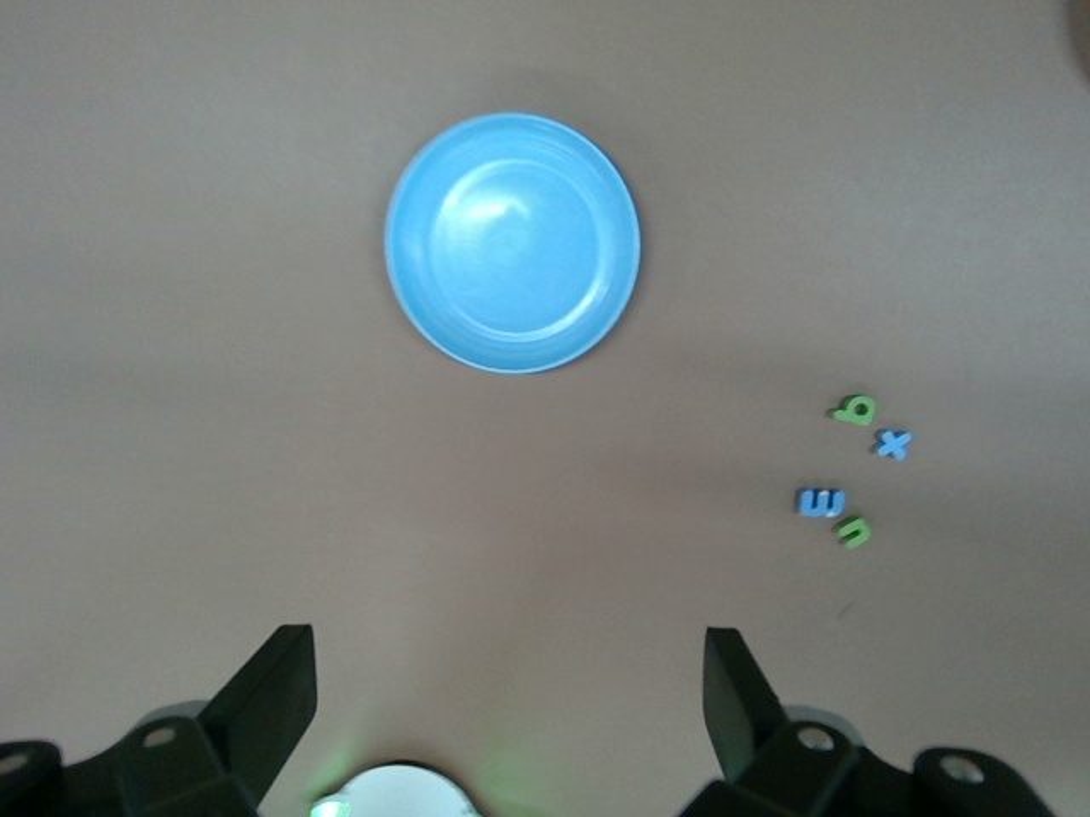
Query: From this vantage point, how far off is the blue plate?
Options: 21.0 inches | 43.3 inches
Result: 21.0 inches
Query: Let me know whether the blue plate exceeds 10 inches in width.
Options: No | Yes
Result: No
